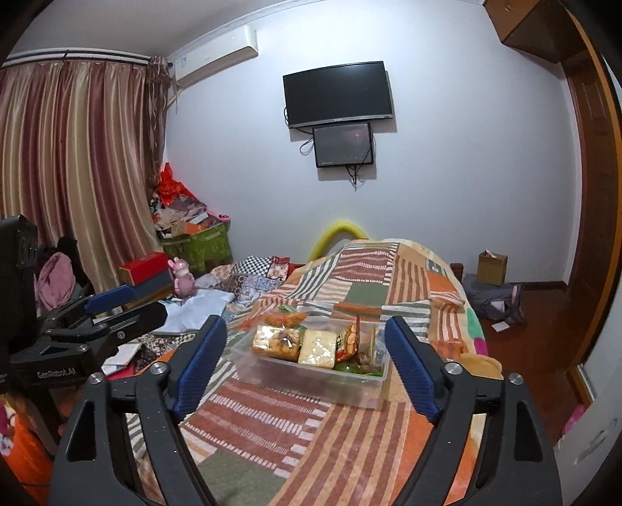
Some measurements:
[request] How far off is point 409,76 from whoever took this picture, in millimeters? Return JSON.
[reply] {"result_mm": 1170}
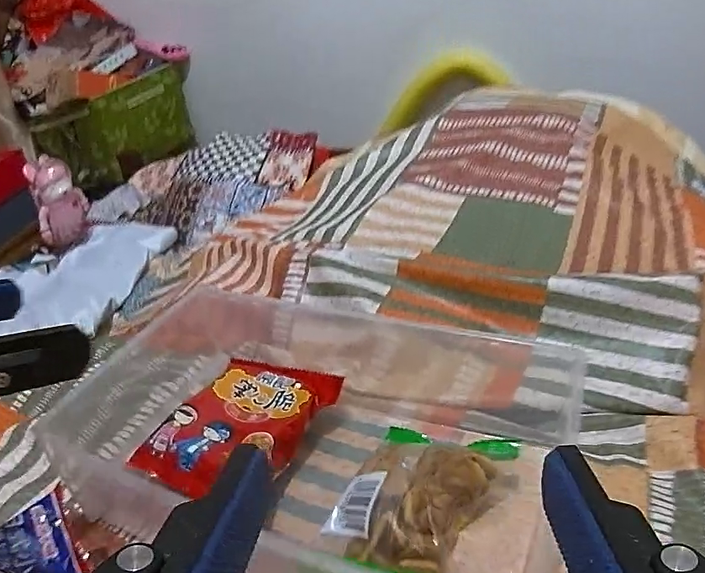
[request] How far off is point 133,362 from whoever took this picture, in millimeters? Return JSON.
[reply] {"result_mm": 295}
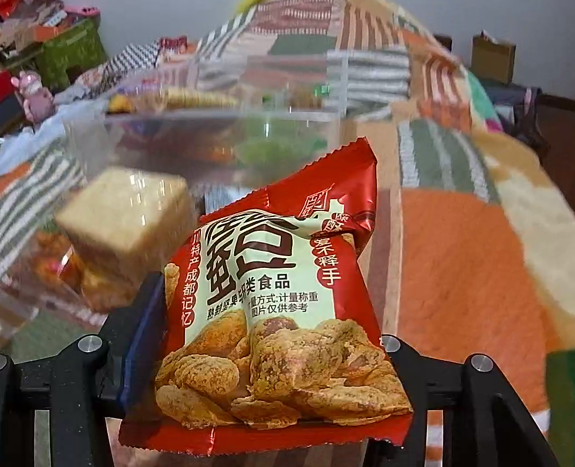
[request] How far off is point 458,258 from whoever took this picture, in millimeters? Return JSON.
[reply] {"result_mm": 203}
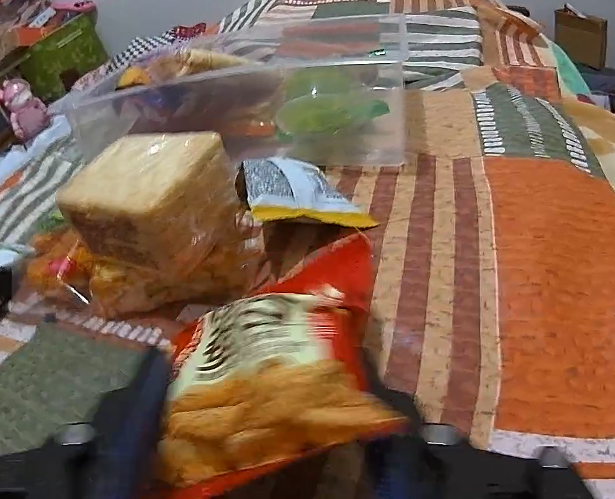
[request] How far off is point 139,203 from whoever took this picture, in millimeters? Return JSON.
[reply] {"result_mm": 143}
